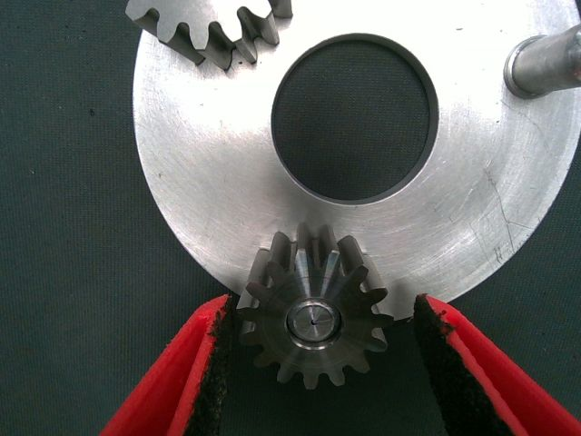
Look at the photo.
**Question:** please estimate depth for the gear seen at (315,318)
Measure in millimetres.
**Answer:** 93 mm

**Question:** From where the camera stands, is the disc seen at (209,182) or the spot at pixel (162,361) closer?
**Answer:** the spot at pixel (162,361)

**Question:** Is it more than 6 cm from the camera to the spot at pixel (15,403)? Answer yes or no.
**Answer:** yes

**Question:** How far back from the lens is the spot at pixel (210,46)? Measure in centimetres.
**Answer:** 8 cm

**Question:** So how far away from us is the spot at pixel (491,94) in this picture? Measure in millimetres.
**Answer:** 105 mm

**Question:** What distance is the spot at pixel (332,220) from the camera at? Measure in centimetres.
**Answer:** 12 cm

